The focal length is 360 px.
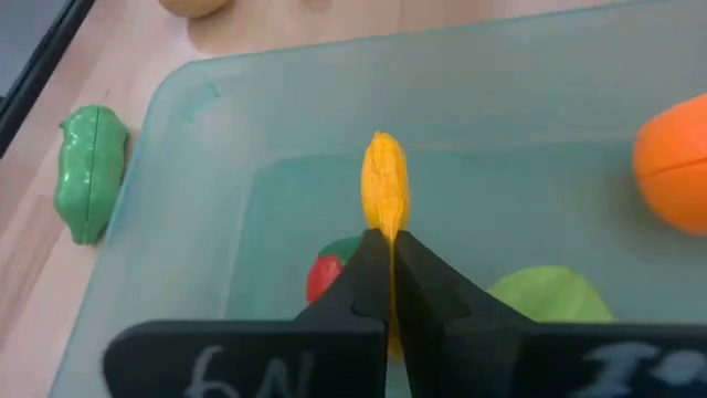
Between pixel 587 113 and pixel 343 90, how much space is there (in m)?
0.117

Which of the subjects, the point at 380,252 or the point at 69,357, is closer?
the point at 380,252

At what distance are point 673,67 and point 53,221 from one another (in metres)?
0.354

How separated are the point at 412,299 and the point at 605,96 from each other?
0.159 m

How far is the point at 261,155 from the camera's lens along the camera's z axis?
190 millimetres

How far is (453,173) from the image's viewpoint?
0.174 meters

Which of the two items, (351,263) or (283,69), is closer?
(351,263)

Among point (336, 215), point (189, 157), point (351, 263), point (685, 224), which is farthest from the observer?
point (336, 215)

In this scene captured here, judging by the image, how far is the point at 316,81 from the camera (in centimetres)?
14.9

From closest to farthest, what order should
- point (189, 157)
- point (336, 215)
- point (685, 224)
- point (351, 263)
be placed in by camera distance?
1. point (351, 263)
2. point (685, 224)
3. point (189, 157)
4. point (336, 215)

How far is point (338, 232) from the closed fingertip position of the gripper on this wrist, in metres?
0.069

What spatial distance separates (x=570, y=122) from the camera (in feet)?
0.551

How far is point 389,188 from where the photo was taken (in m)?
0.110

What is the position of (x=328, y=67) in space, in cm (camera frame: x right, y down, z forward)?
(-1.0, -5.1, 14.2)

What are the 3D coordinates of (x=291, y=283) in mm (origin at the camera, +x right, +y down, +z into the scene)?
(-30, 42, 171)

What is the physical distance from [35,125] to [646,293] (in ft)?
1.268

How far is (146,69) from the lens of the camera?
0.261 m

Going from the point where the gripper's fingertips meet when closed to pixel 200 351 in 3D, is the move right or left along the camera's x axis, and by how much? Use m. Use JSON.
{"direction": "left", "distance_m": 0.025}

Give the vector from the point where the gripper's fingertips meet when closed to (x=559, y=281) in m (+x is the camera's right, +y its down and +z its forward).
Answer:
(0.061, 0.011, 0.013)

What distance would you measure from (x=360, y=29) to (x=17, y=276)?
0.842 ft

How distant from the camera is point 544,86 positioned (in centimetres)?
17.1

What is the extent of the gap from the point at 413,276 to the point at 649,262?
0.122m

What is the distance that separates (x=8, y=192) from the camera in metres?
0.243

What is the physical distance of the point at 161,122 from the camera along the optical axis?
0.144 m

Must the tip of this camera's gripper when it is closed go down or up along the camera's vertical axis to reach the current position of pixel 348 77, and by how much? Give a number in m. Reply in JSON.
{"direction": "up", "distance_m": 0.067}

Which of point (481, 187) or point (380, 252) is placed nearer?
point (380, 252)

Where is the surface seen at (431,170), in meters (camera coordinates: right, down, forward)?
(0.039, -0.013, 0.177)
